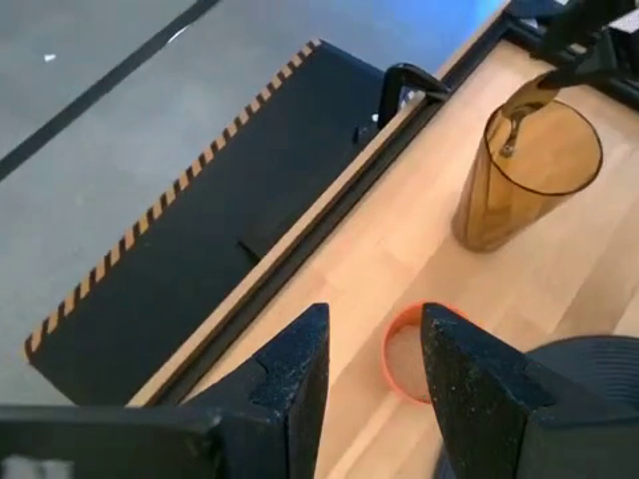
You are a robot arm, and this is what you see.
In the camera's picture, would you move the gripper up or down to point at the metal spoon at (519, 119)? Up
In the approach direction, what's the distance between the fingertips and the metal spoon at (519, 119) (m)? 0.27 m
Does the metal spoon at (519, 119) appear on the left or right relative to the tool tip? Right
What distance along the pointing axis separates the jaws from the black frame rail at (322, 220) (m)? 0.35 m
left or right of the gripper, the black frame rail at (322, 220)? Left
